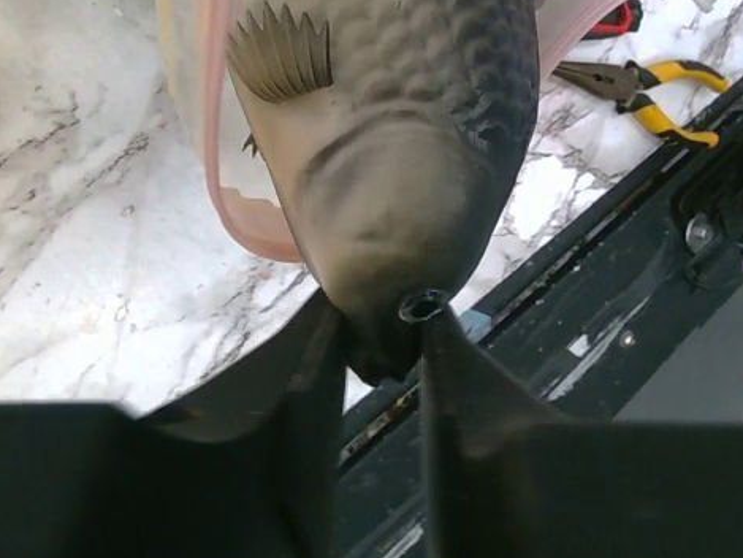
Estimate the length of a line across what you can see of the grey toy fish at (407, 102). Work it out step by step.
Actual size ≈ 5.5 cm
Edge pixels: (234, 84), (534, 116)
Size in pixels = √((534 − 234)² + (116 − 84)²) = 302 px
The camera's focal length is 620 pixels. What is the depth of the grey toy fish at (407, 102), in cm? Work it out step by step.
Distance = focal length × actual size / size in pixels = 620 × 5.5 / 302 = 11.3 cm
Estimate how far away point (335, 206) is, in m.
0.112
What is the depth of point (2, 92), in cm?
23.1
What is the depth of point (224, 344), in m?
0.290
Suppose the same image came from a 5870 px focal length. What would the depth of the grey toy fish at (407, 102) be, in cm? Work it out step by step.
Distance = focal length × actual size / size in pixels = 5870 × 5.5 / 302 = 106.9 cm
